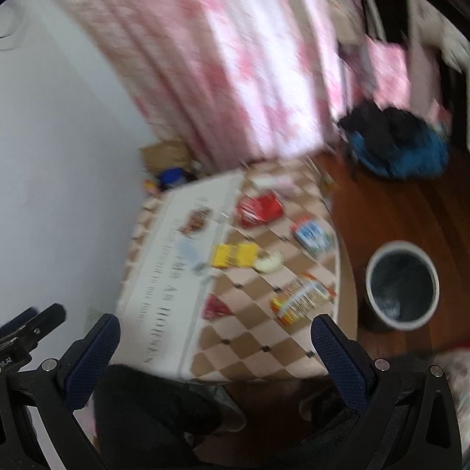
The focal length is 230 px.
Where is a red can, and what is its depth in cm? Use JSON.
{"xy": [260, 210], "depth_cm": 50.0}
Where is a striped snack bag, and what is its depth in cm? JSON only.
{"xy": [302, 297], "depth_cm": 40.5}
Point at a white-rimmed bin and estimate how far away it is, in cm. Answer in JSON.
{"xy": [401, 284], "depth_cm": 57.5}
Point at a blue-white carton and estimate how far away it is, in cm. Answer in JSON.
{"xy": [314, 233], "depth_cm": 42.9}
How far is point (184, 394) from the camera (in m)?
0.505
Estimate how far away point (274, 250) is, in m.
0.482
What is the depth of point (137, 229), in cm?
71.4
